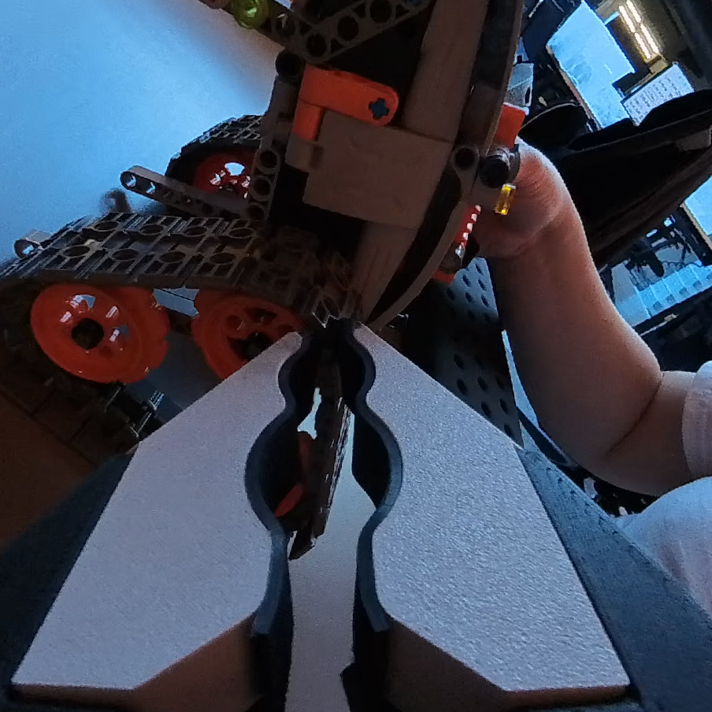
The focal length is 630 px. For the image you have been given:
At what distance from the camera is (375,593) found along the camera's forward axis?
0.238ft

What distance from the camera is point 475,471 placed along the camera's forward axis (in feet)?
0.302

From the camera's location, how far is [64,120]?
24.4 centimetres

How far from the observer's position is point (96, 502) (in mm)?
85

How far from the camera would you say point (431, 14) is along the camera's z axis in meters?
0.142

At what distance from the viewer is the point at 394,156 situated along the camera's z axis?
155 mm

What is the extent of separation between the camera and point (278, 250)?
0.513 feet

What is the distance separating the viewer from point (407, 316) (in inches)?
15.27

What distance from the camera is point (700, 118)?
1030mm
